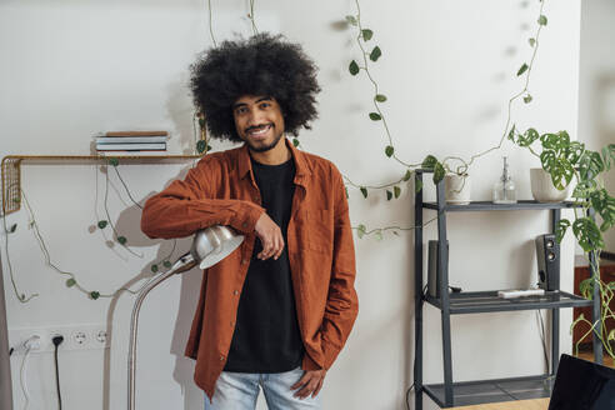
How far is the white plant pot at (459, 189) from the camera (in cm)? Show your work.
Opposite edges: (455, 174), (455, 204)
Real size ≈ 13.5 cm
Size in the image = 204 - 174 = 30 px
Focal length ≈ 500 px
Distance from the camera = focal length * real size / size in the image = 500 * 13.5 / 30 = 225.0 cm
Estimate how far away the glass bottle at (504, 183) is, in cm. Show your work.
Opposite edges: (504, 156), (504, 204)
Real size ≈ 22.3 cm
Size in the image = 204 - 156 = 48 px
Distance from the camera = focal length * real size / size in the image = 500 * 22.3 / 48 = 232.3 cm
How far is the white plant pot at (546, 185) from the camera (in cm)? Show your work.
Opposite edges: (530, 186), (569, 186)
Real size ≈ 17.7 cm
Size in the image = 569 - 530 = 39 px
Distance from the camera = focal length * real size / size in the image = 500 * 17.7 / 39 = 226.9 cm
